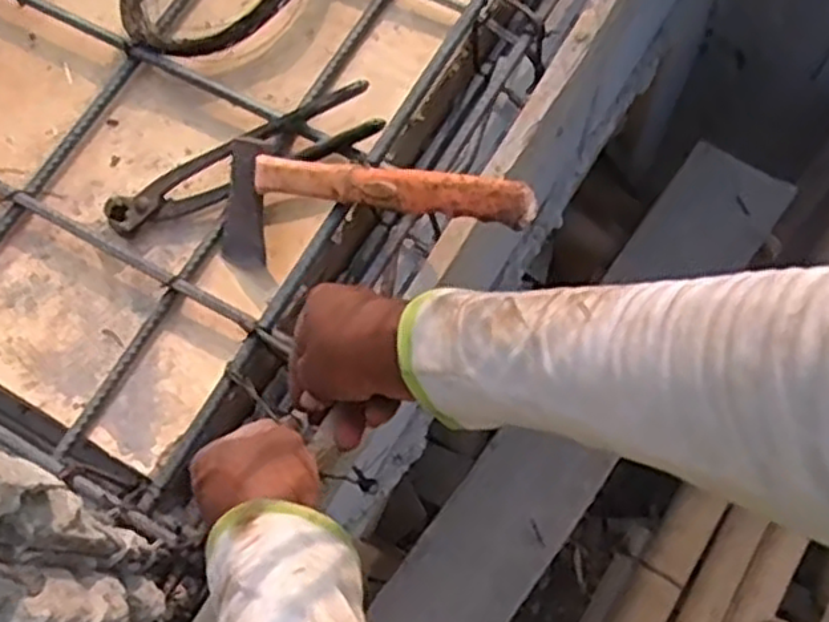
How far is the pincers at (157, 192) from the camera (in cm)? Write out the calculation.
Endpoints: (104, 209), (369, 85)
True size ≈ 22.9 cm
Apparent size = √((369 - 104)² + (209 - 85)²) = 293 px
Focal length ≈ 860 px
Depth = focal length × true size / apparent size = 860 × 22.9 / 293 = 67.2 cm
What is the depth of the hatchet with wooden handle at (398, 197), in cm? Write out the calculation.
Endpoints: (230, 172), (533, 219)
True size ≈ 20.8 cm
Apparent size = √((533 - 230)² + (219 - 172)²) = 307 px
Depth = focal length × true size / apparent size = 860 × 20.8 / 307 = 58.3 cm
